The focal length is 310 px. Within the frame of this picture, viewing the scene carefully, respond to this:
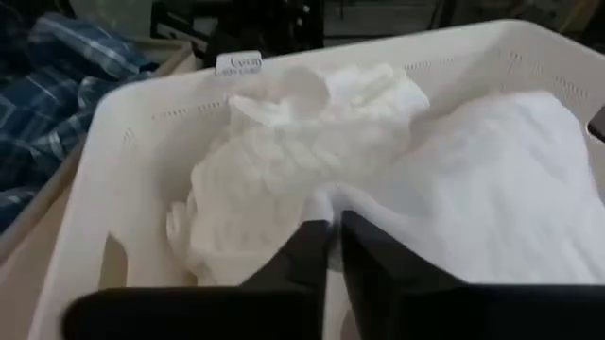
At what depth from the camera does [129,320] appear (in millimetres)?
34

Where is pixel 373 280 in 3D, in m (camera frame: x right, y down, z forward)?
(0.016, 0.025, 0.069)

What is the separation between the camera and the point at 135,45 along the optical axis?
0.301 metres

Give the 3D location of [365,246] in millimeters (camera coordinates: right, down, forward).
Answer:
(15, 19, 75)

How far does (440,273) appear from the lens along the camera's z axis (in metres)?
0.063

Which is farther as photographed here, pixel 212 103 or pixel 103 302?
pixel 212 103

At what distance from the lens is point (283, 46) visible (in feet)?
0.996

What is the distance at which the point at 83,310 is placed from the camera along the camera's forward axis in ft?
0.112

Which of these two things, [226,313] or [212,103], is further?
[212,103]

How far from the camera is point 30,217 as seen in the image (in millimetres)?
171

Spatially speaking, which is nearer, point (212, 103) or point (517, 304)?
point (517, 304)

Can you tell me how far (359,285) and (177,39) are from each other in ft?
1.009

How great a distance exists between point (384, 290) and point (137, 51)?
326 mm

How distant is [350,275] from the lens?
0.294 feet

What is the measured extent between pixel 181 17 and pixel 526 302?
0.334 meters

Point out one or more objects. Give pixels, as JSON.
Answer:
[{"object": "white garment", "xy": [473, 197]}]

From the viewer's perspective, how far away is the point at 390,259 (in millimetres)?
69
